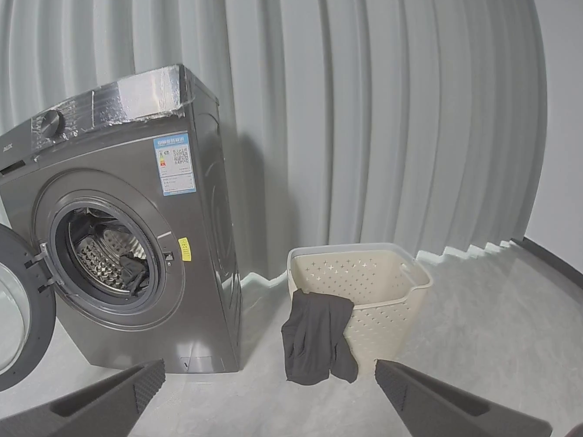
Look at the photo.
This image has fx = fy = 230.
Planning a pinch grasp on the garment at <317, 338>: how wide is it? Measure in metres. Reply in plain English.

In reality, the garment at <317, 338> is 0.157 metres wide.

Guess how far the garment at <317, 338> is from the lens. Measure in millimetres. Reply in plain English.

The garment at <317, 338> is at a depth of 502 millimetres.

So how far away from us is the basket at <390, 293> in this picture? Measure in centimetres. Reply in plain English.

From the viewpoint of this photo, the basket at <390, 293> is 72.9 centimetres away.

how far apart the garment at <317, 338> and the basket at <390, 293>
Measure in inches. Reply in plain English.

The straight-line distance between the garment at <317, 338> and the basket at <390, 293> is 15.5 inches.

